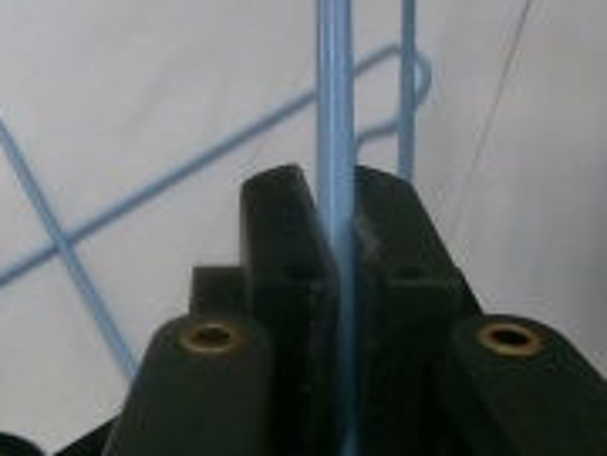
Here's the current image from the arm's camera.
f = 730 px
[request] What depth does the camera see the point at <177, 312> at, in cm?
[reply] 28.2 centimetres
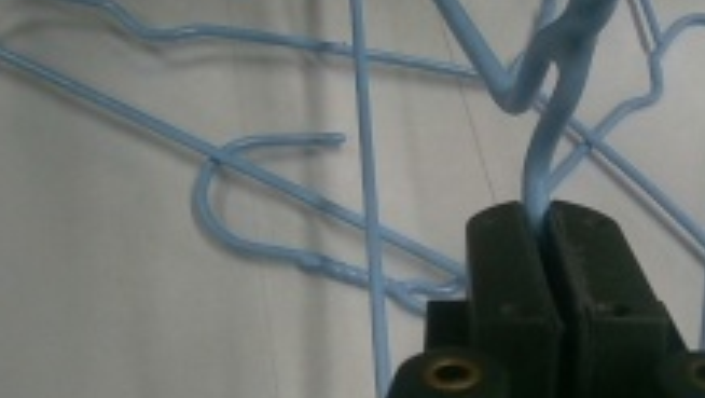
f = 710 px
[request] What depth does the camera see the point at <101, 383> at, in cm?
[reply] 23.2 centimetres
